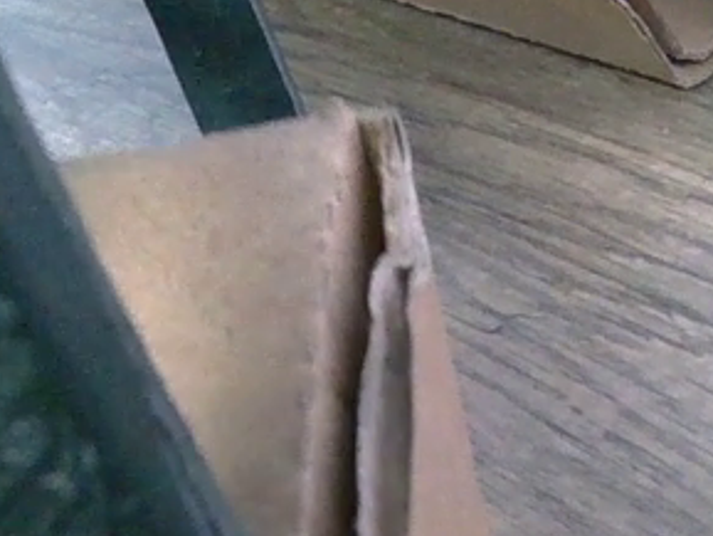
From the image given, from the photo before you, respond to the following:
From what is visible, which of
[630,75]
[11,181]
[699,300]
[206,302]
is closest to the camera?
[11,181]

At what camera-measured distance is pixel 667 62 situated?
21.7 centimetres

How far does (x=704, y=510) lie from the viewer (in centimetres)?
14.2

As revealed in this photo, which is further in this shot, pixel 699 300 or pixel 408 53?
pixel 408 53

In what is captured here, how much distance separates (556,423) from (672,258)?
1.83 inches

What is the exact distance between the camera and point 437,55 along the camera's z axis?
0.27m

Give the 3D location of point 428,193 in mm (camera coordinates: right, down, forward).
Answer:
(17, -16, 221)

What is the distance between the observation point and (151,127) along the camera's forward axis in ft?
0.90

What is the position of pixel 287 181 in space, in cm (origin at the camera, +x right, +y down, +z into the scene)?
(-0.5, -0.6, 7.1)

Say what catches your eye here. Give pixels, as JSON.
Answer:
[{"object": "box", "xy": [386, 532]}]

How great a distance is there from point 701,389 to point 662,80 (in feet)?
0.32

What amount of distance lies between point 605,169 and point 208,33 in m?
0.13

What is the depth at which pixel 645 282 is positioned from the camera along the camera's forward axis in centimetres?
18.2

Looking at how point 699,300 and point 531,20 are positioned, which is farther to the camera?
point 531,20

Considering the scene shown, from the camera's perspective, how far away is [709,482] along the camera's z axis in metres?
0.15

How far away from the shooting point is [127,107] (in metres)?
0.29

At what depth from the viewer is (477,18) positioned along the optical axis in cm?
26.3

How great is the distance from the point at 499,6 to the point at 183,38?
0.512ft
